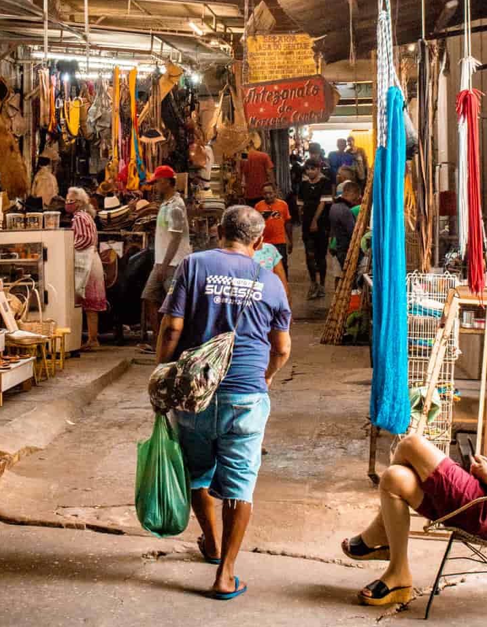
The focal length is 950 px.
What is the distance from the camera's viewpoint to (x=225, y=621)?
186 inches

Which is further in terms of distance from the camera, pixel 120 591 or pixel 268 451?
pixel 268 451

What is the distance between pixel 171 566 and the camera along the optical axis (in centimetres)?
553

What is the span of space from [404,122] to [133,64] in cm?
1061

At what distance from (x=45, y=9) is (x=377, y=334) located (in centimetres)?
845

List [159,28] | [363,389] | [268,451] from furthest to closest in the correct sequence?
1. [159,28]
2. [363,389]
3. [268,451]

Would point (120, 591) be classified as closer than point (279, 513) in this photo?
Yes

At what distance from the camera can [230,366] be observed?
4.91 metres

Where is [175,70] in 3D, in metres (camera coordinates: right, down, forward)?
(-1.01, -3.58, 13.80)

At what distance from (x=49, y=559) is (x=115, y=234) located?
27.3ft

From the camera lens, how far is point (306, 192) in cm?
1619

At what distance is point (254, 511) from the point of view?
6472 millimetres

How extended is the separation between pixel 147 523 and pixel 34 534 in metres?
1.33

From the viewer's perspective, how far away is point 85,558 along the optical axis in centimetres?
568

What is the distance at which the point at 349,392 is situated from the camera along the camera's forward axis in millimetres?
10097

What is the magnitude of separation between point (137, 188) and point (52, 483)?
7.84m

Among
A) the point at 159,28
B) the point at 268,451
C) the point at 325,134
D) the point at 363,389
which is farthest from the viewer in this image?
the point at 325,134

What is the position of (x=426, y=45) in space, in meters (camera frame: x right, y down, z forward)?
(1.31, -1.91, 6.66)

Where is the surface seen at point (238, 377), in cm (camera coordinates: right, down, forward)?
(-3, 32, 493)

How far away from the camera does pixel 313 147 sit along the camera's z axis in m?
20.3

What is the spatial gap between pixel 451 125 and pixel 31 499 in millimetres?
8180

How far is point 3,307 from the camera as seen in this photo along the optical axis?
9726 mm

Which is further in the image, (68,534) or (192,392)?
(68,534)
